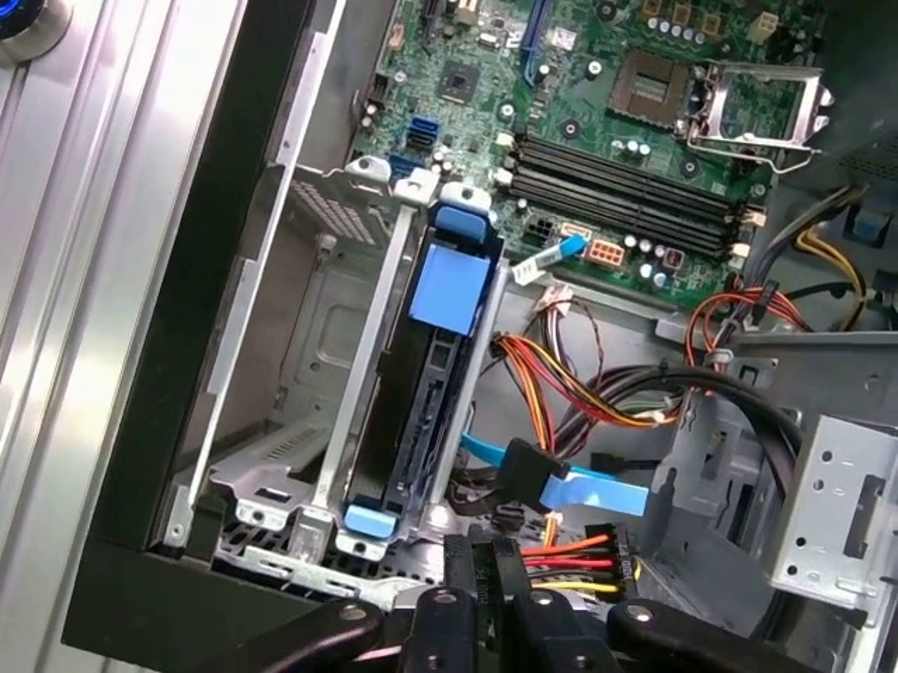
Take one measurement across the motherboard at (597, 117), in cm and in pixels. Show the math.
Physical span ~ 24.3 cm
Edges: (377, 66), (773, 159)
Span in the image = sqrt((773 - 377)**2 + (159 - 66)**2) = 407 px
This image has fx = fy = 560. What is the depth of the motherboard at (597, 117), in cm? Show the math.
Depth = focal length * physical span / span in the image = 560 * 24.3 / 407 = 33.4 cm
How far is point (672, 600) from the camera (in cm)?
24.5
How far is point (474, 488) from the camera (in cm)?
28.4
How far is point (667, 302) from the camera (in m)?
0.340
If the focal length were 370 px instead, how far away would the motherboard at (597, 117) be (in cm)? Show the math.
Depth = focal length * physical span / span in the image = 370 * 24.3 / 407 = 22.1 cm
